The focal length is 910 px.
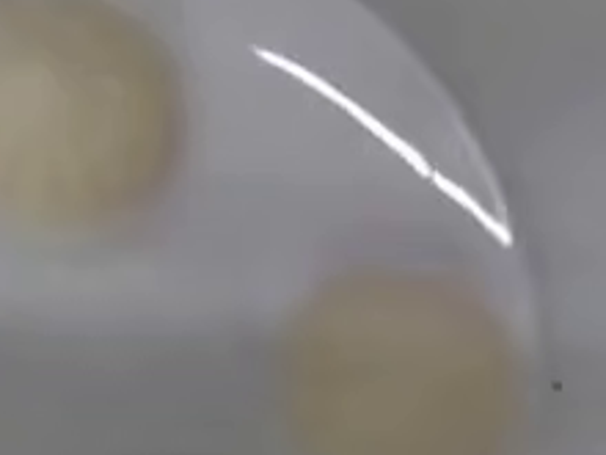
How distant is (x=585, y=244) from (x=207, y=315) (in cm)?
16.7

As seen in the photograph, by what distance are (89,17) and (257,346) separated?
130mm

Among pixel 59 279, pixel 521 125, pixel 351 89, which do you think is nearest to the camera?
pixel 59 279

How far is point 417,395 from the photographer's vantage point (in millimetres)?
342

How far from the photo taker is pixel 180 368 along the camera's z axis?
32.6cm

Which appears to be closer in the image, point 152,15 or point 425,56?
point 152,15

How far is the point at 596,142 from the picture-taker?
39.7 centimetres

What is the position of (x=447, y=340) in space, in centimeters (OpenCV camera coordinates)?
(5.7, 4.4, 34.8)

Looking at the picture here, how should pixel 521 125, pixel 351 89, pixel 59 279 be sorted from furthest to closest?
pixel 521 125 > pixel 351 89 > pixel 59 279

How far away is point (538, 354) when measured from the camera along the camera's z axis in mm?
364

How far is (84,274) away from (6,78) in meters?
0.07

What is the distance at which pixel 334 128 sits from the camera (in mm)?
352

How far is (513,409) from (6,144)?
8.29 inches

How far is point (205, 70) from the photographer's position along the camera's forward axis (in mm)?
343

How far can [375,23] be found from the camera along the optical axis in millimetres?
355

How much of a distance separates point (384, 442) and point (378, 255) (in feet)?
0.23

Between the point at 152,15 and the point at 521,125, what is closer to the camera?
the point at 152,15

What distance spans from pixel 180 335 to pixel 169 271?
0.02 meters

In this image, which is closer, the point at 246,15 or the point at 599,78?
the point at 246,15

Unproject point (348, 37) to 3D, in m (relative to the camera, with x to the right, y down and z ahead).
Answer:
(0.018, -0.072, 0.354)

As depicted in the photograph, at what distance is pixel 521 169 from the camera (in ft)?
1.26

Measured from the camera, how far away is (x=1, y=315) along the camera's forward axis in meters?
0.31

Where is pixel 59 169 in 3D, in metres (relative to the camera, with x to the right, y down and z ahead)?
(-0.083, -0.019, 0.326)
